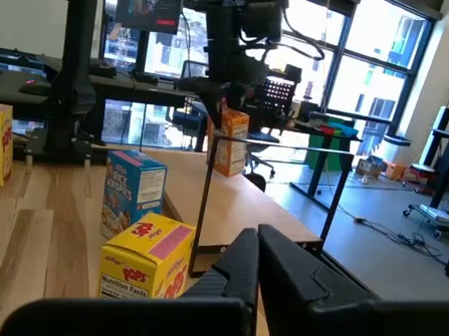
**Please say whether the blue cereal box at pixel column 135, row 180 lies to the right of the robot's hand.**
No.

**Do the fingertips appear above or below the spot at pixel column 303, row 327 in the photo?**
Above.

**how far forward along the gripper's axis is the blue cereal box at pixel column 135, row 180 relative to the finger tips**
27.3 centimeters.

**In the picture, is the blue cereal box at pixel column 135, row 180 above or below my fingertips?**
Above.

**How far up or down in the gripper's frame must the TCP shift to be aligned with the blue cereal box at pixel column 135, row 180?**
Down 8.3 centimeters.

